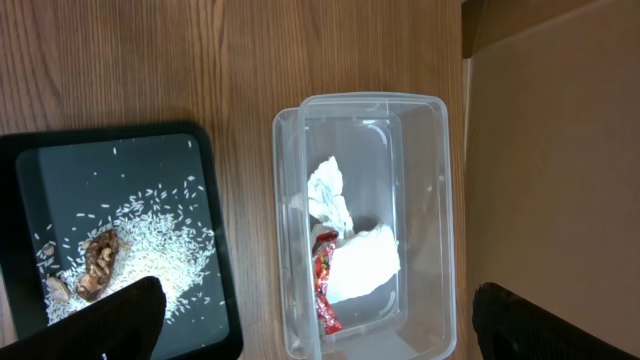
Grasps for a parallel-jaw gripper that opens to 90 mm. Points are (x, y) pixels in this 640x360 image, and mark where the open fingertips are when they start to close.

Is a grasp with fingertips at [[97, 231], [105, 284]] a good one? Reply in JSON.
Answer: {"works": false, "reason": "finger_hits_object"}

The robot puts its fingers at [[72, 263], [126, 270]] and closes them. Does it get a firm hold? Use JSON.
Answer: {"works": true}

